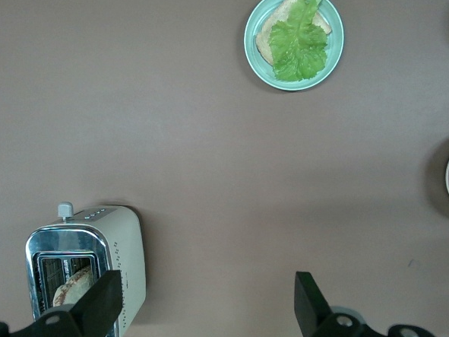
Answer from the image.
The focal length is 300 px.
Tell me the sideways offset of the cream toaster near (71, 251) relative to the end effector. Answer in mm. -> Left by 258 mm.
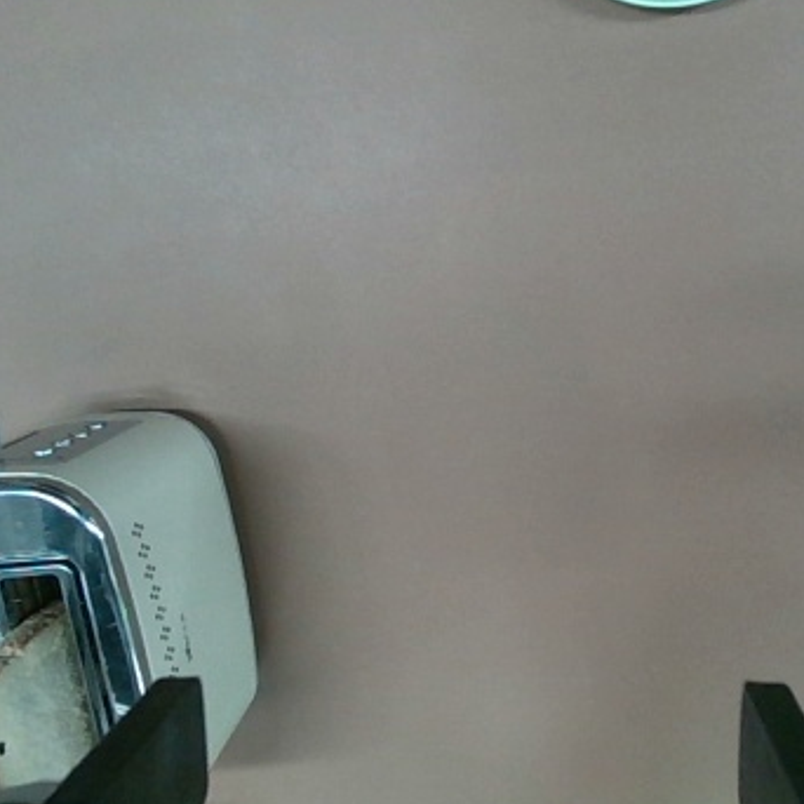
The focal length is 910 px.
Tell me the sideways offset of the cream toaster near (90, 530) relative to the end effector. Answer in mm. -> Left by 230 mm.
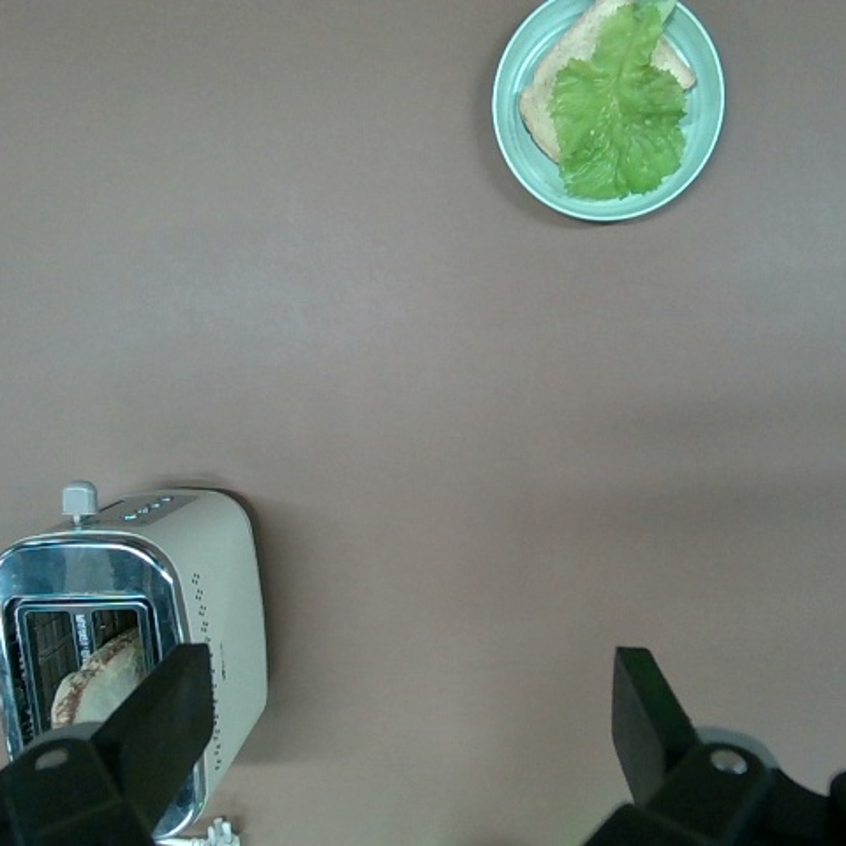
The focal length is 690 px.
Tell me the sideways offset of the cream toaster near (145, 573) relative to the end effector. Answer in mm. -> Left by 219 mm.
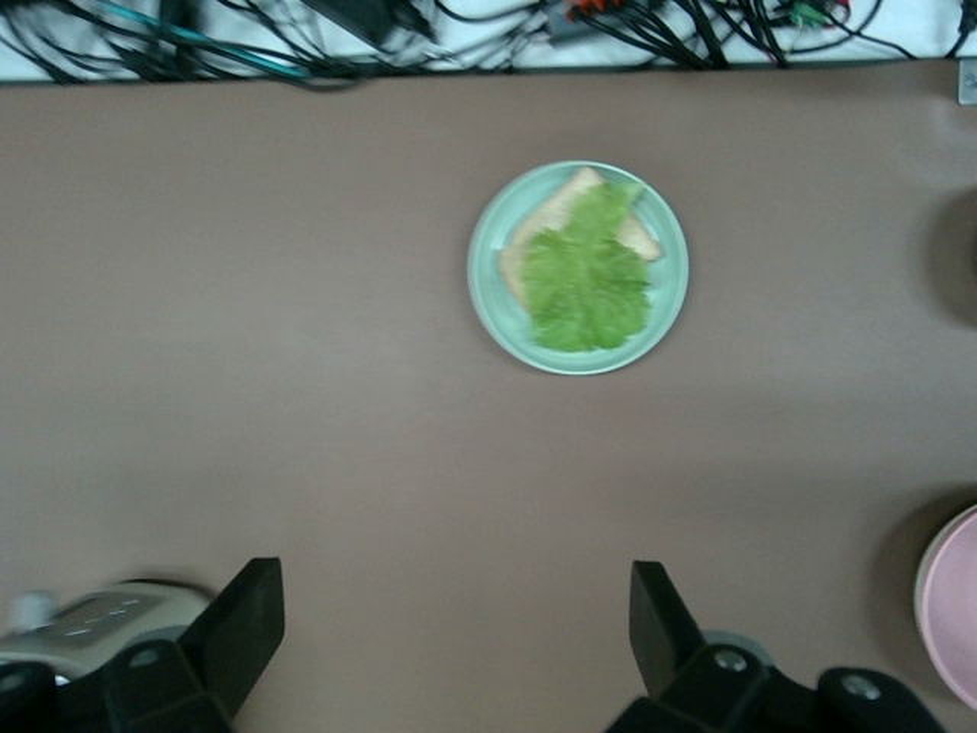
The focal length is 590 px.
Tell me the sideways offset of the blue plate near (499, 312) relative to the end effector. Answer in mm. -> Right by 16 mm.
